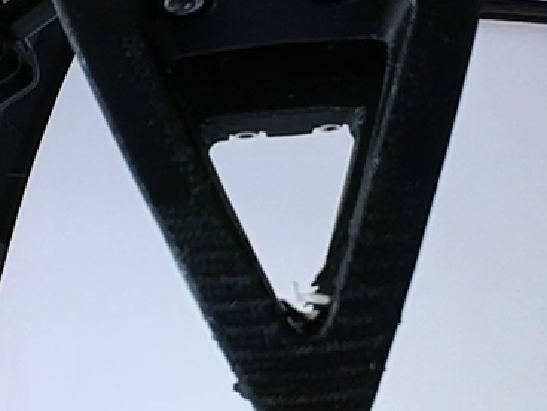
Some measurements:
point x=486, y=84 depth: 74.4 centimeters
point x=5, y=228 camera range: 285.6 centimeters
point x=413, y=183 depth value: 6.5 centimeters
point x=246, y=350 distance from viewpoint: 6.8 centimeters
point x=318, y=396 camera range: 6.9 centimeters
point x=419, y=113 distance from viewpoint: 6.3 centimeters
